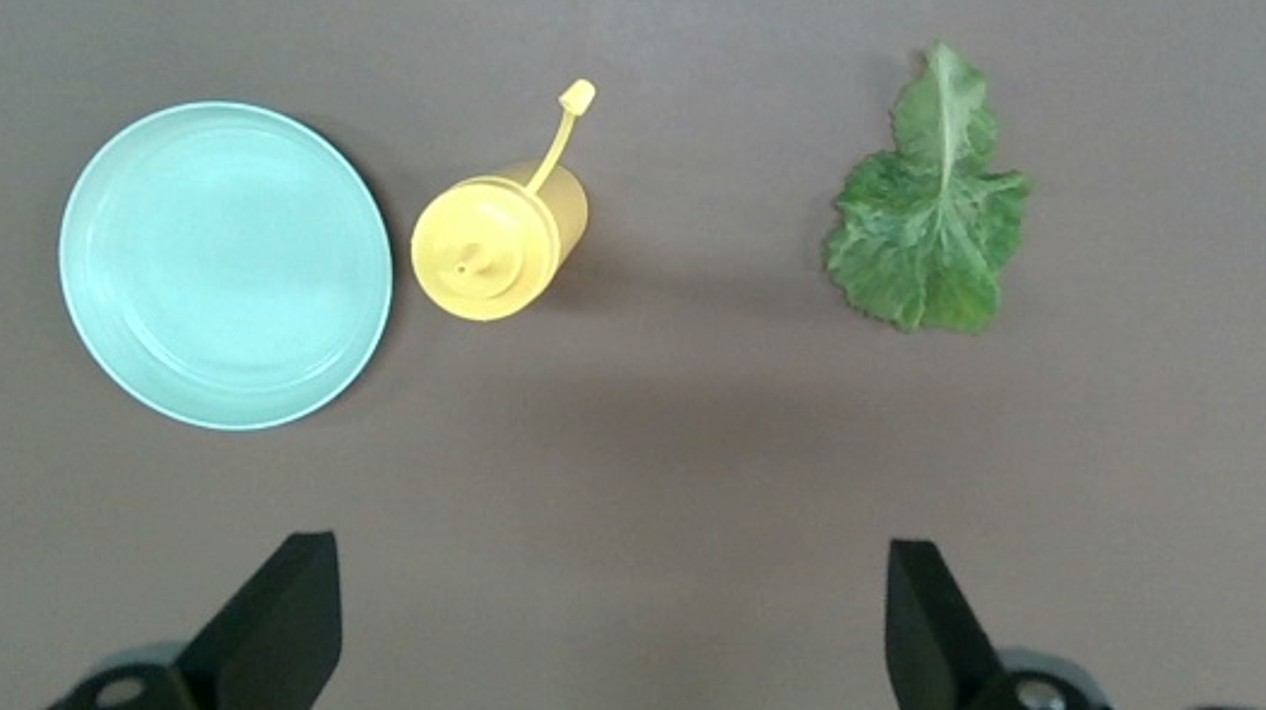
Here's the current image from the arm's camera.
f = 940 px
Input: Drag the leaf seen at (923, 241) horizontally toward the nearest side edge of the frame. Which of its sides is at the front, right or left?
Output: Right
Input: Which half of the picture would contain the mint-green plate seen at (227, 273), right or left, after a flip that keeps the top and bottom edges where they are?
Output: Right
Input: Relative to the leaf, is the camera's pointing error a rightward one?
Output: No
